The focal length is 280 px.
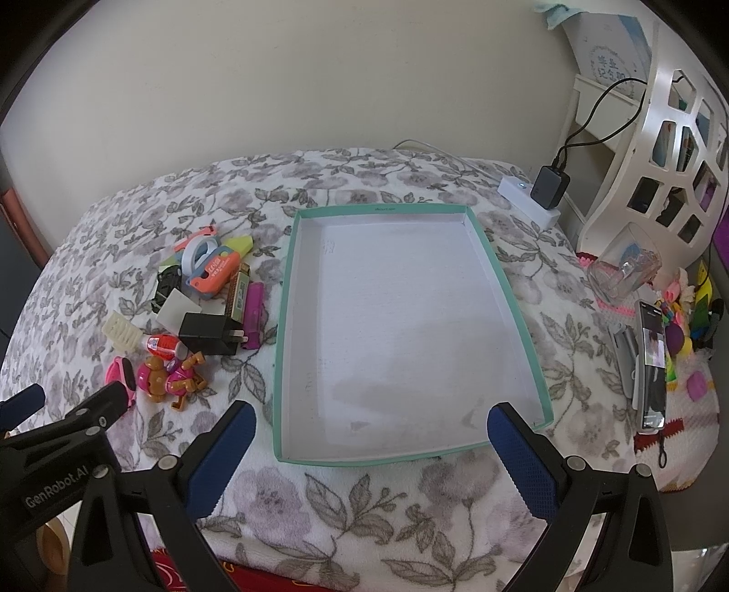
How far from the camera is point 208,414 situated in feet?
0.743

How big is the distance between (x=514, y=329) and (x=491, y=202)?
25.8cm

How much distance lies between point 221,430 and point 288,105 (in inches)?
24.42

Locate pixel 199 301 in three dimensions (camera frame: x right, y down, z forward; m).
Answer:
(-0.207, -0.024, 0.297)

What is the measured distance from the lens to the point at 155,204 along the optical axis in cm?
44.0

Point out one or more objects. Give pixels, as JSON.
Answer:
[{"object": "phone", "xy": [653, 364]}, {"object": "pink watch", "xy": [122, 378]}, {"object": "clear container", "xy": [627, 269]}]

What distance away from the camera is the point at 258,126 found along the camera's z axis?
0.475 metres

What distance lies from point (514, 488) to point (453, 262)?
25.8cm

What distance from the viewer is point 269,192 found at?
0.405 metres

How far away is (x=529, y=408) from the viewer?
228 millimetres

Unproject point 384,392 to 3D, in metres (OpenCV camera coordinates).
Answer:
(0.013, 0.063, 0.241)

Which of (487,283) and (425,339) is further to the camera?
(487,283)

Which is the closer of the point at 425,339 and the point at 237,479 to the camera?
the point at 237,479

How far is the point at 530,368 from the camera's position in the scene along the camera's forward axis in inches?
9.22

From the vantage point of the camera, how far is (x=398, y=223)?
0.363 meters

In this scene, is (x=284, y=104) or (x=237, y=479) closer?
(x=237, y=479)

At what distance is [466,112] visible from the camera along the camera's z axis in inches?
17.43

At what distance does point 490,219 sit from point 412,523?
406 mm
